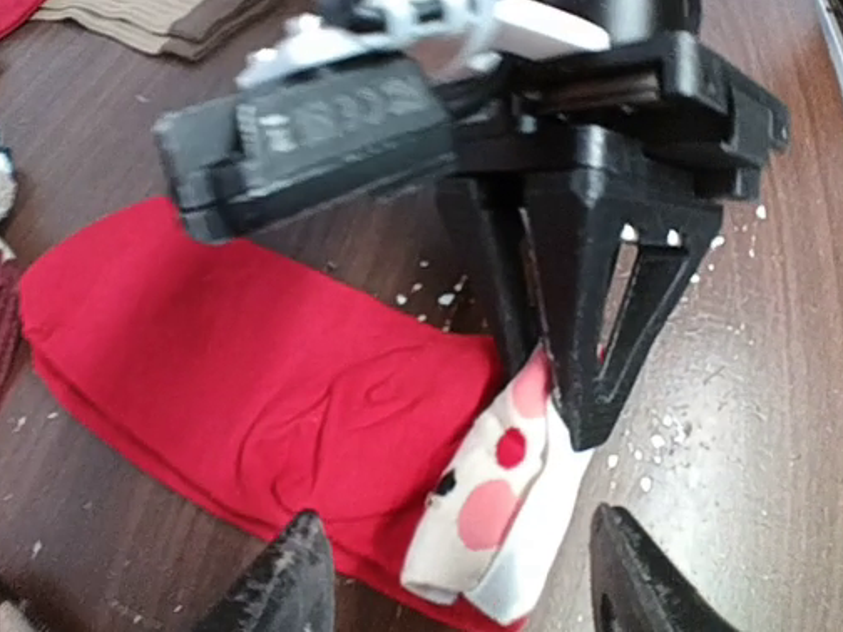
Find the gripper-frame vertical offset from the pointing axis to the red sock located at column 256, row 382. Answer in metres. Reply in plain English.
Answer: It's 0.022 metres down.
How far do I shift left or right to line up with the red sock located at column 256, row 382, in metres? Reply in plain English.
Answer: Just about 0.064 metres to the left.
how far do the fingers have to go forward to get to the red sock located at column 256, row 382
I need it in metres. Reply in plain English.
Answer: The red sock located at column 256, row 382 is 0.069 metres ahead.
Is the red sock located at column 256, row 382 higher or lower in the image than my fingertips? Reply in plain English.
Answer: In the image, the red sock located at column 256, row 382 appears higher than the fingertips.
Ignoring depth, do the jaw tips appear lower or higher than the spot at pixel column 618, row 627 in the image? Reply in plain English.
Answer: In the image, the jaw tips appear higher than the spot at pixel column 618, row 627.
